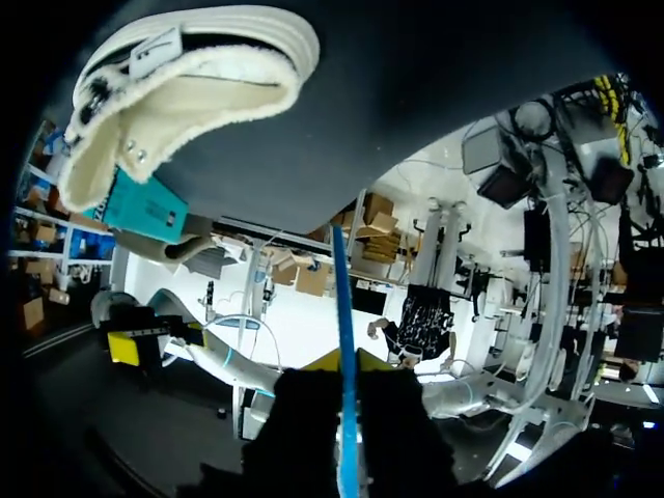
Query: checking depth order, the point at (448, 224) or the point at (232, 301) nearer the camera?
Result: The point at (448, 224).
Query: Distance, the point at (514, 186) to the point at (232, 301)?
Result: 3.50 m.
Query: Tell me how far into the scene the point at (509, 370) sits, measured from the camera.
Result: 2.91 m.
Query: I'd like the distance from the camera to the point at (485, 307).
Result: 3.51 m.
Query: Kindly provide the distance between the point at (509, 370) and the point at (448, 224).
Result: 3.48 m.
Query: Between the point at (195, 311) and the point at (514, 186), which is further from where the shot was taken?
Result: The point at (195, 311).
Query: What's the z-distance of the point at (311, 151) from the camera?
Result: 0.23 m.
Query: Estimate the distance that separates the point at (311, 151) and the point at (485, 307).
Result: 4.36 m.
